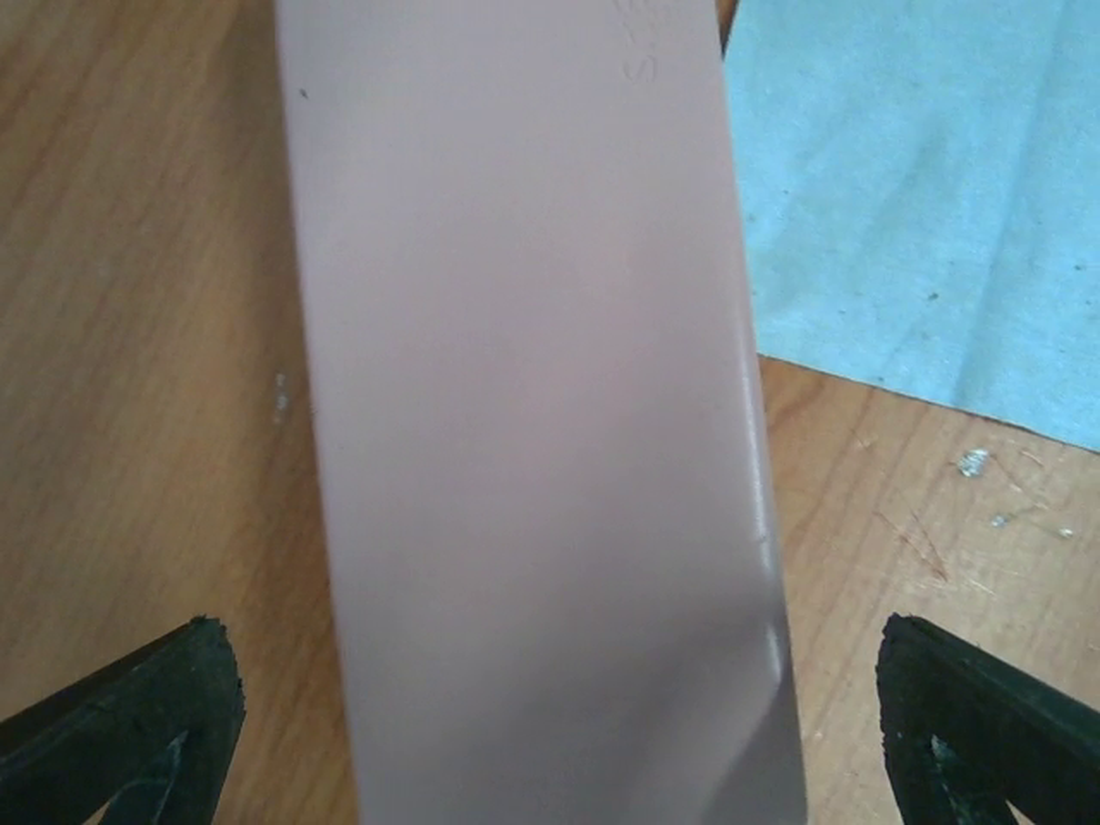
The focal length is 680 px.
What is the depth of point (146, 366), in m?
0.133
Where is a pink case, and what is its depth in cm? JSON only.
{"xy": [535, 396], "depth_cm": 9.9}
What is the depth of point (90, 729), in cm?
6.6
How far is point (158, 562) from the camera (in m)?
0.133
